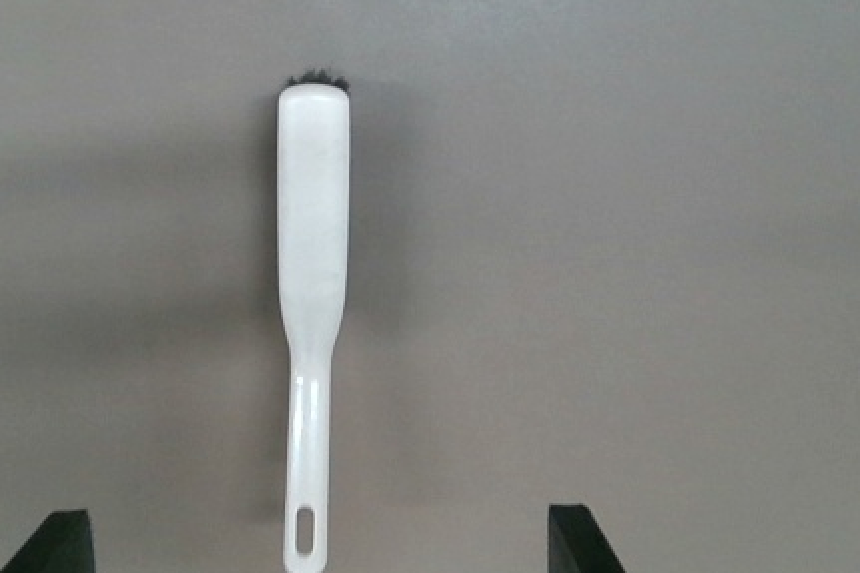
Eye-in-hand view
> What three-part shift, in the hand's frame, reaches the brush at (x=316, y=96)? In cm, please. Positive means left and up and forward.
(1.7, 10.6, 26.5)
